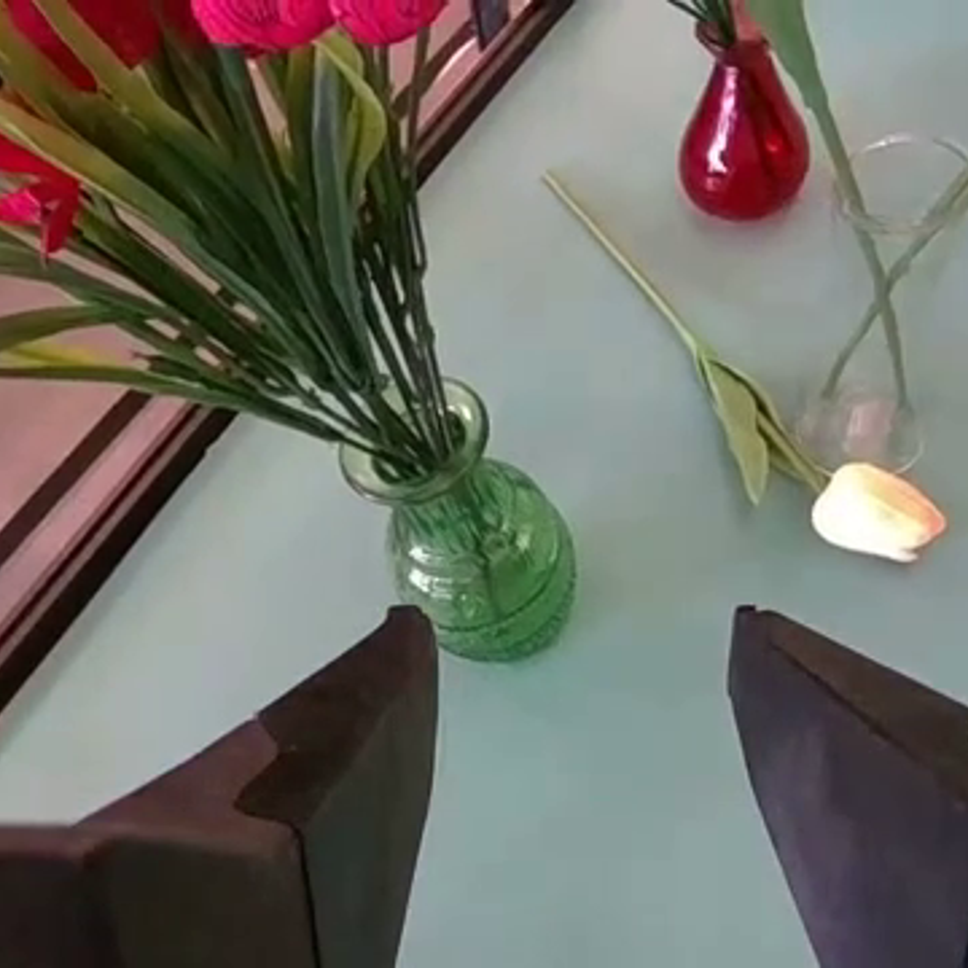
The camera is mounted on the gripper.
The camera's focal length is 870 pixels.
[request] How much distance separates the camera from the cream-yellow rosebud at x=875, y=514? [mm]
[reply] 345 millimetres
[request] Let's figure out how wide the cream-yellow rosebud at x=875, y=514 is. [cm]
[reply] 4.4 centimetres
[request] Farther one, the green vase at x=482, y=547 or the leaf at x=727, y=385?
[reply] The leaf
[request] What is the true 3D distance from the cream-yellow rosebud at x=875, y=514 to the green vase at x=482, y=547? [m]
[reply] 0.159 metres
